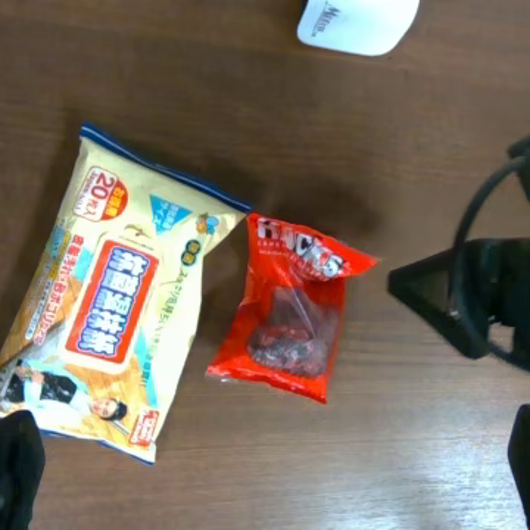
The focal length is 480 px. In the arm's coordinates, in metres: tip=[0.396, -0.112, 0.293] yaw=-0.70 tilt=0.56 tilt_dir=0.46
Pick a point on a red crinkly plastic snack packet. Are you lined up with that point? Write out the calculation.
Red crinkly plastic snack packet: at (280, 346)
Spot straight below the gripper: (189, 327)
Error right in the picture ≈ 0.066 m
Error up in the picture ≈ -0.013 m
Picture right, in the arm's axes = (cos(yaw), sin(yaw)) = (cos(-0.70), sin(-0.70)) = (0.765, -0.644)
Picture up, in the arm's axes = (-sin(yaw), cos(yaw)) = (0.644, 0.765)
Move = error right × picture right + error up × picture up = 0.066 × (0.765, -0.644) + (-0.013) × (0.644, 0.765) = (0.042, -0.052) m
Goal = tip + move = (0.396, -0.112) + (0.042, -0.052) = (0.438, -0.164) m
Distance to move = √(0.042² + (-0.052)²) = 0.067 m
Lined up (within 0.02 m)? 0.067 ≥ 0.02, so no
